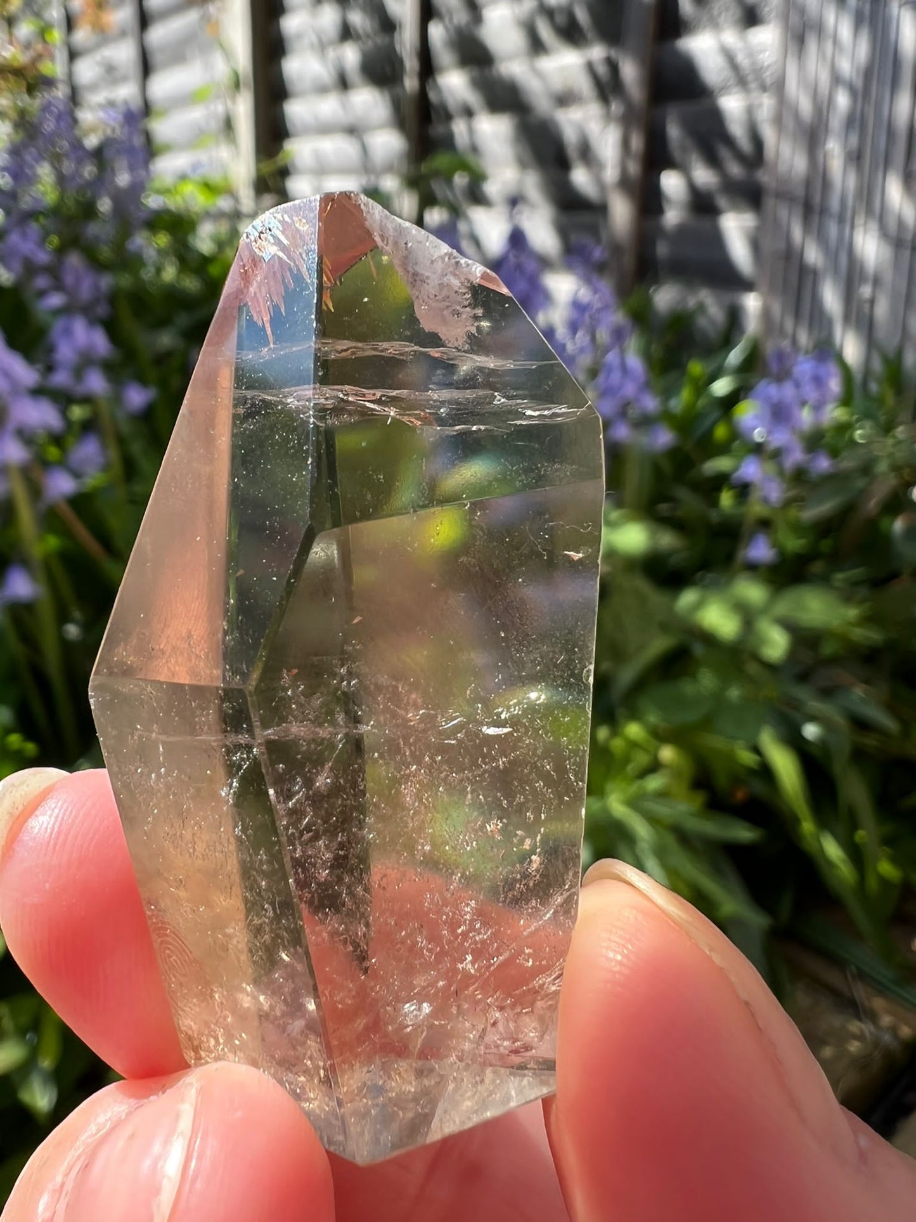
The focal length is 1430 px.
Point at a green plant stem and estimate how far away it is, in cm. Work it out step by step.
Location: (45, 614)
Endpoints: (14, 467), (75, 758)
Apparent span = √((75 - 14)² + (758 - 467)²) = 297 px
True span ≈ 8.0 cm
Distance = focal length · true span / apparent span = 1430 · 8.0 / 297 = 38.5 cm
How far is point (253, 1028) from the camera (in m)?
0.23
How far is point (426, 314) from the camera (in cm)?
23.2
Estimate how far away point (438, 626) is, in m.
0.23
